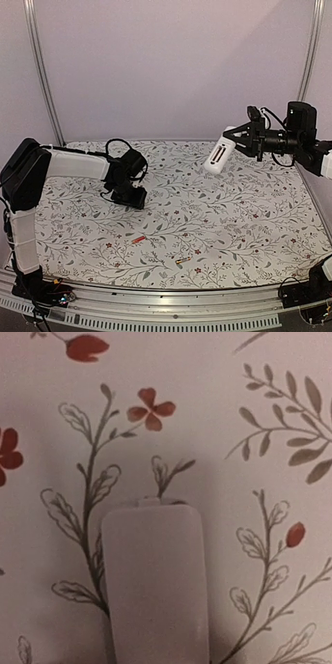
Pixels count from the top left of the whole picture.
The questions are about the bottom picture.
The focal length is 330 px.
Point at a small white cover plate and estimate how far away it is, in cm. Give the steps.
Location: (155, 602)
Opposite edges: (108, 604), (207, 596)
Span in the image = √((207 - 108)² + (604 - 596)²) = 99 px
Physical span ≈ 2.9 cm
Depth = focal length × physical span / span in the image = 330 × 2.9 / 99 = 9.7 cm
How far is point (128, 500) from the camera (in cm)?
9.0
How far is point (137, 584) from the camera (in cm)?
9.2
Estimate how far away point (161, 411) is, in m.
0.087
